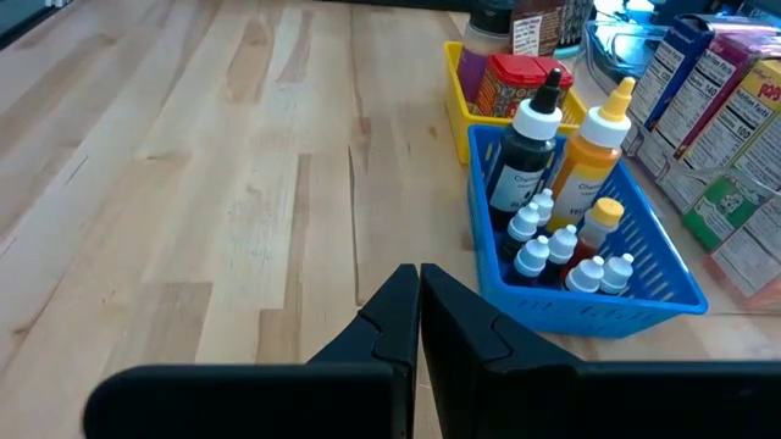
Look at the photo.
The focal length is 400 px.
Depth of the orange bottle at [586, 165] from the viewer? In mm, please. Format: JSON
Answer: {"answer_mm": 257}
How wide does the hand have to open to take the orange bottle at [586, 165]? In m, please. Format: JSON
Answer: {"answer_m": 0.034}
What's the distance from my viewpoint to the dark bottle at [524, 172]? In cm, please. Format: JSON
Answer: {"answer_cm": 26.0}
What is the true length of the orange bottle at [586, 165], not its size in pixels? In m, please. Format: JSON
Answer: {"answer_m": 0.110}
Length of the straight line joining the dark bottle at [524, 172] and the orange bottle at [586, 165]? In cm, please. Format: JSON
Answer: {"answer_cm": 4.0}
